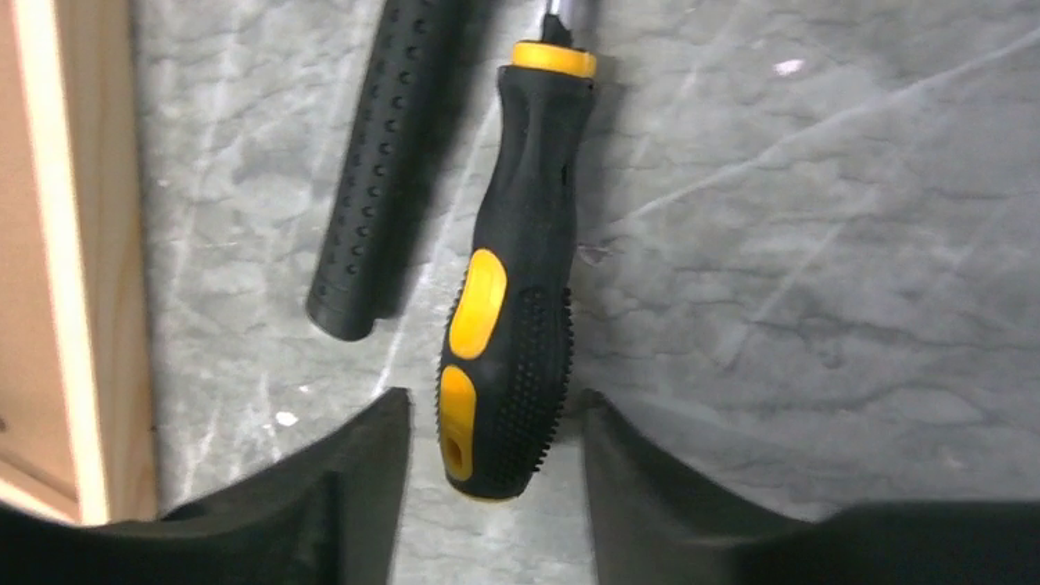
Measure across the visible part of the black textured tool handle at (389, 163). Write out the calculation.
Physical size ≈ 1.6 cm
Edge pixels: (347, 151), (413, 170)
Size in pixels = √((413 - 347)² + (170 - 151)²) = 69 px
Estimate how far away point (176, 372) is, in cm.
21.0
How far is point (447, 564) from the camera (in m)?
0.193
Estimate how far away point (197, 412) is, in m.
0.213
